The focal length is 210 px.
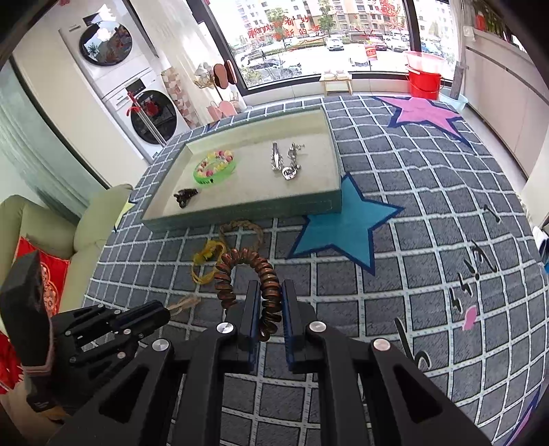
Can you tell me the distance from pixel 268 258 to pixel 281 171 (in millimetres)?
132

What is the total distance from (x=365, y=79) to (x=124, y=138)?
6.410 feet

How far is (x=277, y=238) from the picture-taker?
231 millimetres

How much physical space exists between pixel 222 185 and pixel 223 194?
0.021 meters

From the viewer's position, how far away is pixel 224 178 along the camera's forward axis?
318 mm

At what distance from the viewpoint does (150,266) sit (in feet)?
0.901

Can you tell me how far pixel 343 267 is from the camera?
190mm

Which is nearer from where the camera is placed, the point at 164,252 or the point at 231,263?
the point at 231,263

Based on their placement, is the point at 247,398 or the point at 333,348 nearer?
the point at 333,348

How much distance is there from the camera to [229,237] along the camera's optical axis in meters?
0.255

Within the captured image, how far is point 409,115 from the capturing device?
0.285 metres

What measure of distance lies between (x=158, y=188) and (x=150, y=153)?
1.377m

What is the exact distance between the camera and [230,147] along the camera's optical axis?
0.375 m

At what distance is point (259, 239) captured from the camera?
235mm

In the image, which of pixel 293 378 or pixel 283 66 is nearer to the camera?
pixel 293 378

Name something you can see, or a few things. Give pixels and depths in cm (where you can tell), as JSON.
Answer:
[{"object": "brown coiled bracelet", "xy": [240, 271]}, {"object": "rug", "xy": [412, 240], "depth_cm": 17.8}]

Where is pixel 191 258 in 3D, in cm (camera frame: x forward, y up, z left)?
(25.6, -3.1, 9.9)

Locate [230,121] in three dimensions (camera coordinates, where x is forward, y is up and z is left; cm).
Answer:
(45.5, 27.5, 9.3)
